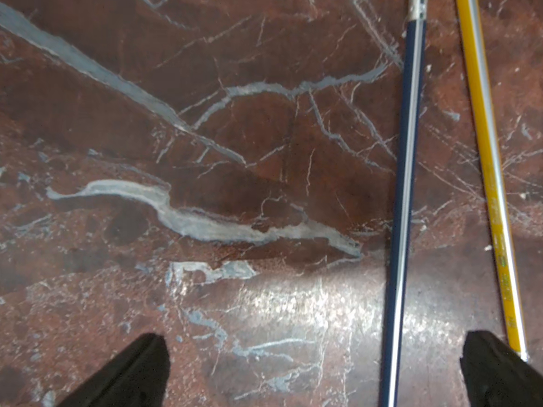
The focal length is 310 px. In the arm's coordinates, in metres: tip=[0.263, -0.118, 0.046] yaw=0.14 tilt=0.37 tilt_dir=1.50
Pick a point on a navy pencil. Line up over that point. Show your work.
Navy pencil: at (402, 232)
Spot straight below the gripper: (306, 287)
Offset right in the image ≈ 0.041 m
Offset up in the image ≈ 0.023 m
Image right, in the arm's axes = (cos(yaw), sin(yaw)) = (cos(0.14), sin(0.14)) = (0.990, 0.140)
Image up, in the arm's axes = (-sin(yaw), cos(yaw)) = (-0.140, 0.990)
Move = offset right * image right + offset up * image up = 0.041 * (0.990, 0.140) + 0.023 * (-0.140, 0.990) = (0.037, 0.029) m
Goal = tip + move = (0.263, -0.118) + (0.037, 0.029) = (0.300, -0.089) m
Length of the move = sqrt(0.037^2 + 0.029^2) = 0.047 m
Lined up before moving (within 0.02 m)? 0.047 >= 0.02, so no
